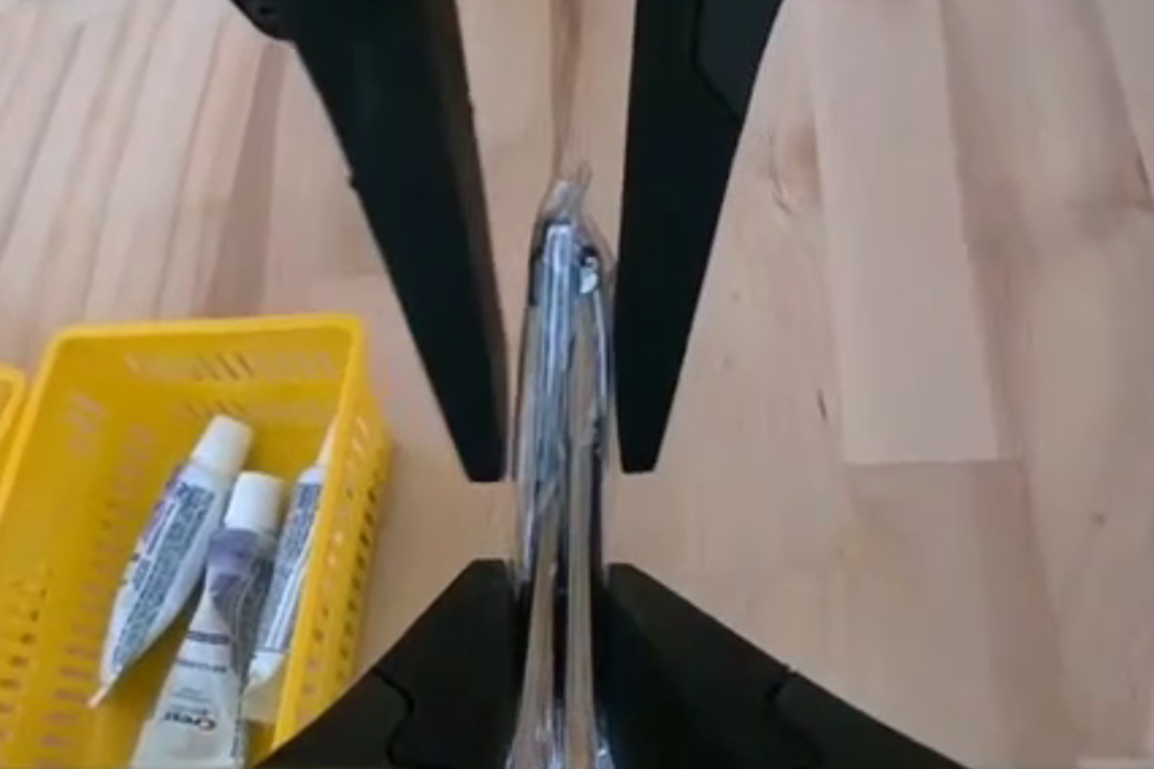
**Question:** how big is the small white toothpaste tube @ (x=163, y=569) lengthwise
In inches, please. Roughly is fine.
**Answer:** 3 inches

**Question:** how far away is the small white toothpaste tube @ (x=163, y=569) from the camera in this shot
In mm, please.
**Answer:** 276 millimeters

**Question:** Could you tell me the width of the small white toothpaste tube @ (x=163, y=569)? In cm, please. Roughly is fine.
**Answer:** 2 centimeters

